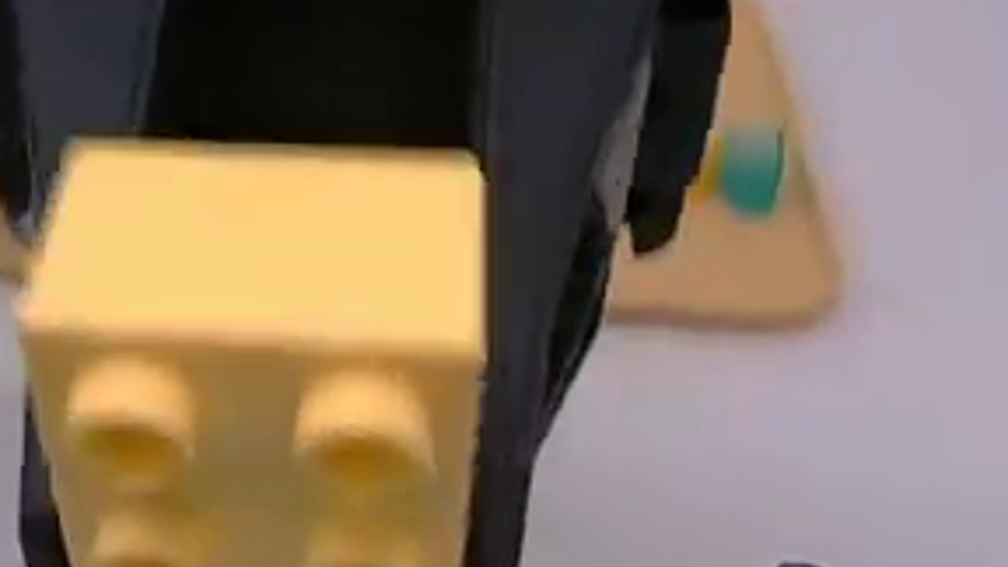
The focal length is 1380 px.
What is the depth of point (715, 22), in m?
0.186
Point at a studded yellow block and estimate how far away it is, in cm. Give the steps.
Pixel: (250, 320)
Edge pixels: (30, 374), (478, 391)
Size in the image = sqrt((478 - 30)**2 + (391 - 374)**2) = 448 px
Real size ~ 3.1 cm
Distance = focal length * real size / size in the image = 1380 * 3.1 / 448 = 9.5 cm
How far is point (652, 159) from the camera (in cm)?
19.2
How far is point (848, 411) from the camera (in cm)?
52.9
